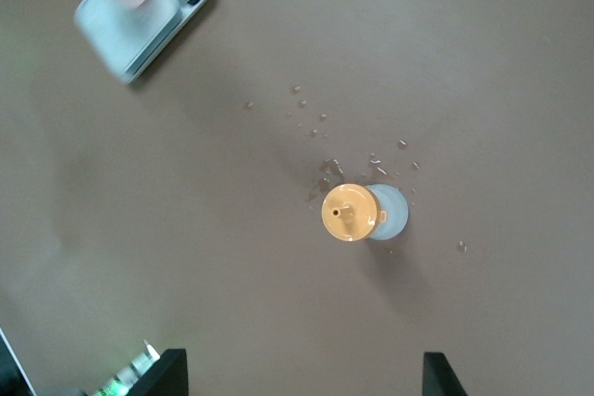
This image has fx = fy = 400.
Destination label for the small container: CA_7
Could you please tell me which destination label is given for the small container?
CA_7
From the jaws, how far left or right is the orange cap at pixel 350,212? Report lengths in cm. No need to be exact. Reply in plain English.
The lateral move that lines the hand up with the orange cap at pixel 350,212 is 3 cm to the right.
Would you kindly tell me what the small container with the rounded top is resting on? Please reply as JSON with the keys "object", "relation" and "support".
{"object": "small container with a rounded top", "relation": "on", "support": "grey-brown surface"}
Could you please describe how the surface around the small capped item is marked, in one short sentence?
The plain grey-brown surface is dotted with scattered drops of clear liquid.
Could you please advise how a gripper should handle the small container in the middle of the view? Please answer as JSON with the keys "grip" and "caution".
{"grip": "Hold it gently around the sides of its body and keep it upright.", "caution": "Avoid squeezing hard or pressing on the top, as it may be wet and slippery."}
